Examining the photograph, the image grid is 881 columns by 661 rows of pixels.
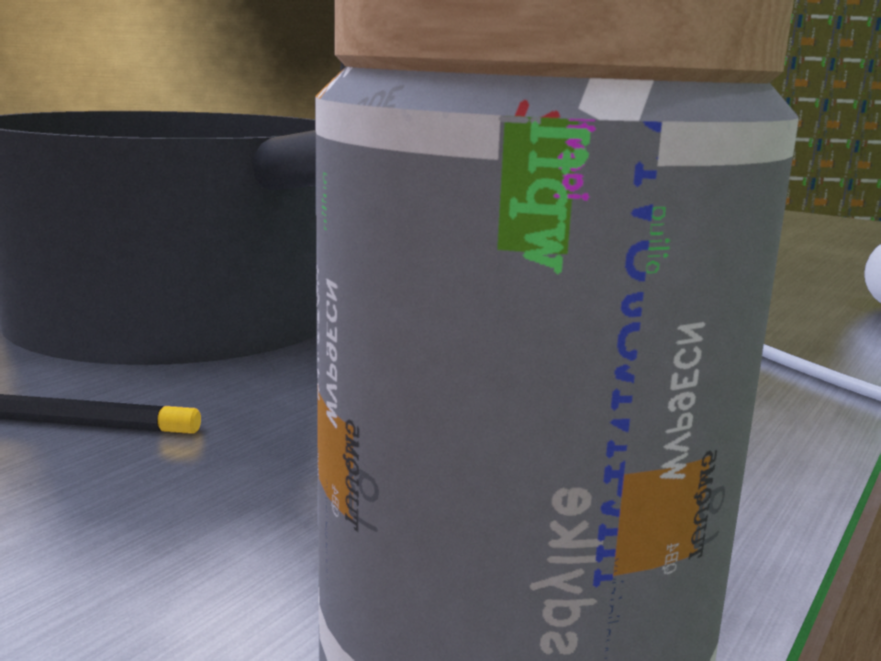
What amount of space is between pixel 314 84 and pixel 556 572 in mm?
466

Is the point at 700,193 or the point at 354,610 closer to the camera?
the point at 700,193

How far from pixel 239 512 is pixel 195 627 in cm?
5.4

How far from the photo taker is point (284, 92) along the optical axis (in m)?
0.55

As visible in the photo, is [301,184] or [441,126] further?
[301,184]

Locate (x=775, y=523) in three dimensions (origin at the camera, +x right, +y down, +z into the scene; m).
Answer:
(0.100, 0.058, 0.261)

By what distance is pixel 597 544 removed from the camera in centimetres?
13.5

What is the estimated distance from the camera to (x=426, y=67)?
4.92 inches

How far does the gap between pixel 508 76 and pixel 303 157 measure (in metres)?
0.23

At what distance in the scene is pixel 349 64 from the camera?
0.14 m

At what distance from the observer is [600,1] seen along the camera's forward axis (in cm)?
11.4

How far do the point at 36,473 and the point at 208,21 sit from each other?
34.5cm

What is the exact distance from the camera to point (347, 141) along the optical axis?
0.13 m

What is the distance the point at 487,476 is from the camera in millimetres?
132

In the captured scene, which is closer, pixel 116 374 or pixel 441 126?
pixel 441 126

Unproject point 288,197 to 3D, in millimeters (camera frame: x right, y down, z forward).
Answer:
(-66, -58, 381)

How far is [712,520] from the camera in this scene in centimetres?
14.6
